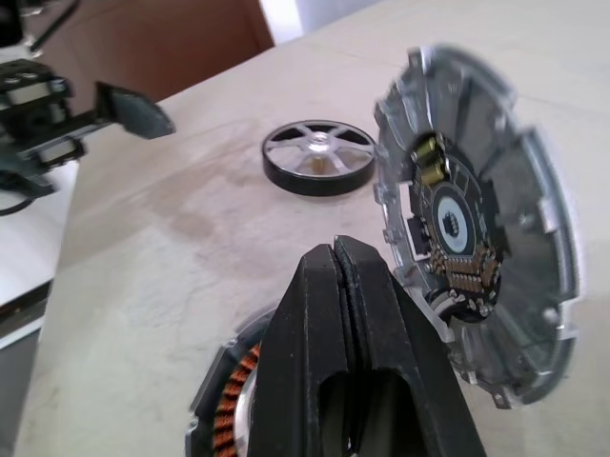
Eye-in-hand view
From where the picture was taken, the spot at pixel x=503, y=97 is about 0.07 metres away.
Comparing how far the spot at pixel x=55, y=378 and the spot at pixel x=336, y=309 are from the camera, the farther is the spot at pixel x=55, y=378.
Looking through the camera, the spot at pixel x=146, y=383 is about 0.20 metres away.
Seen from the camera, the spot at pixel x=80, y=137 lies at a depth of 0.23 metres.
The spot at pixel x=78, y=399 is at a depth of 0.20 metres.
